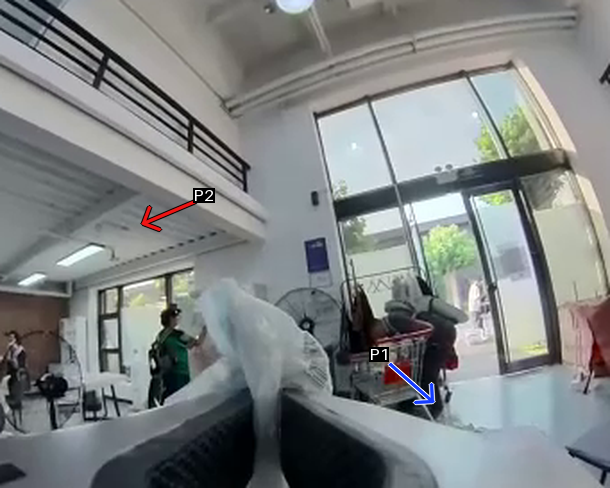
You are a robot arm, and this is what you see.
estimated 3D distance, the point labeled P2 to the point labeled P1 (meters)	4.10
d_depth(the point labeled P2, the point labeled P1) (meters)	1.11
